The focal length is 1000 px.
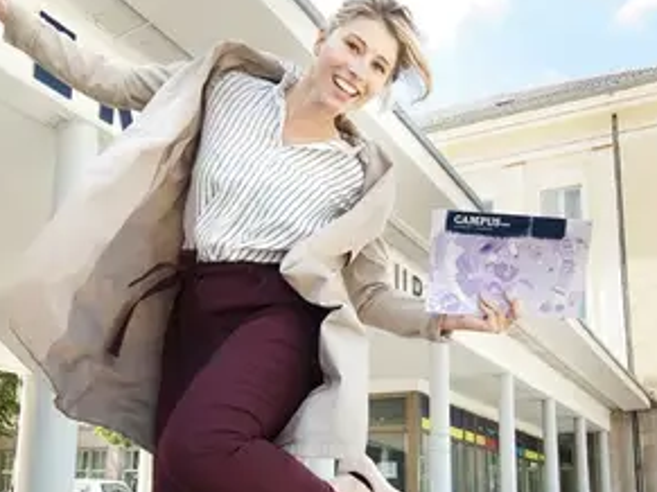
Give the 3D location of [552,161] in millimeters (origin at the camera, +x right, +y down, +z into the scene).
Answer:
(7899, -3112, 37545)

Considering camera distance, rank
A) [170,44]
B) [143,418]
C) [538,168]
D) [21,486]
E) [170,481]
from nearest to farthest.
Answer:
1. [170,481]
2. [143,418]
3. [170,44]
4. [21,486]
5. [538,168]

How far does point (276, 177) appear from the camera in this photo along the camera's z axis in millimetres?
2326

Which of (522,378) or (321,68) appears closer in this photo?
(321,68)

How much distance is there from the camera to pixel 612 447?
34253 mm

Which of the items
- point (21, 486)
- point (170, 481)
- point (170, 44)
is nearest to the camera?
point (170, 481)

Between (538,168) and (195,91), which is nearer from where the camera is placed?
(195,91)

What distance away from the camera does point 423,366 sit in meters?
20.3

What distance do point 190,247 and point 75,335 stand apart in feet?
1.09

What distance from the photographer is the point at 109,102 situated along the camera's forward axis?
7.94ft

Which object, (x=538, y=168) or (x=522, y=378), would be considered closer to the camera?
(x=522, y=378)

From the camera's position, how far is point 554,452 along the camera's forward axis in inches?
958

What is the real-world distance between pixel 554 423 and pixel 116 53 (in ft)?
62.2

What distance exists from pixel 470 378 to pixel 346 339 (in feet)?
67.3

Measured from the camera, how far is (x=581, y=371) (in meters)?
26.4

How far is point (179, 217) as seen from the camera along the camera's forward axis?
235cm

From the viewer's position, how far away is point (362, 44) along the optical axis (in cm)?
232

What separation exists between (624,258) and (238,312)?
114 ft

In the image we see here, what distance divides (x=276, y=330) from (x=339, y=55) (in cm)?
66

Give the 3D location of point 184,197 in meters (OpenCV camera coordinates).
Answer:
(-0.34, -0.12, 2.35)

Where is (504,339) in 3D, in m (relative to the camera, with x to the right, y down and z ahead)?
(3.24, 1.73, 19.80)

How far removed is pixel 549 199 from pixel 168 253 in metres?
36.3

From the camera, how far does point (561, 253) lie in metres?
2.41
